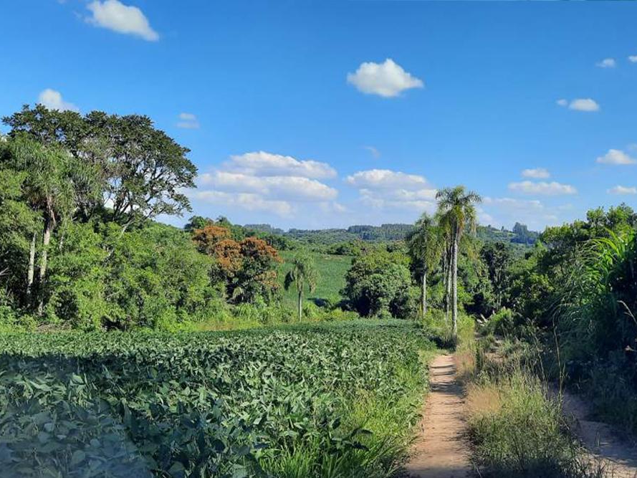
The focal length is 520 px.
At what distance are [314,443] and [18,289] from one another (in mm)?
29070

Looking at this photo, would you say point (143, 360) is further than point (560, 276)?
No

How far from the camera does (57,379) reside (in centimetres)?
356

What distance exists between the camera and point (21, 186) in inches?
1082

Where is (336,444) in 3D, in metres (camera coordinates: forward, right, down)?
(4.42, 0.15, 1.76)

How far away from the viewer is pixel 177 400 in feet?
11.5

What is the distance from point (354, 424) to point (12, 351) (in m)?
6.57

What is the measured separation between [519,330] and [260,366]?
18.3m

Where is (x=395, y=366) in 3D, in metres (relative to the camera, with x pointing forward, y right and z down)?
(9.26, 1.38, 2.29)

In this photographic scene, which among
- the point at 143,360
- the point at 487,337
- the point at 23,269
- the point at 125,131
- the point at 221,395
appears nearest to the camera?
the point at 221,395

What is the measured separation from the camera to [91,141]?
33157 mm

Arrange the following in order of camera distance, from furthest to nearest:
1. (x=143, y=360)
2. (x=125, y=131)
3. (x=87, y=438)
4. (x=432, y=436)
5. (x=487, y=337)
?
(x=125, y=131) > (x=487, y=337) > (x=432, y=436) > (x=143, y=360) > (x=87, y=438)

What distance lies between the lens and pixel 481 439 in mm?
6420

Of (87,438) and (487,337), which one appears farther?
(487,337)

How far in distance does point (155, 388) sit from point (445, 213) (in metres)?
33.9

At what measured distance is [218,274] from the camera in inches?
2127

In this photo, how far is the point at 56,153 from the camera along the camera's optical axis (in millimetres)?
29378

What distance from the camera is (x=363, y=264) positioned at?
63.9 meters

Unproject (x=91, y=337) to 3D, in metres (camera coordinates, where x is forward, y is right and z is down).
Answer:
(17.89, -7.84, 3.39)

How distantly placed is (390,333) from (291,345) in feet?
44.0

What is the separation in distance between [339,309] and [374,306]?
4513mm

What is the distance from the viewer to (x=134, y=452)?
2390mm
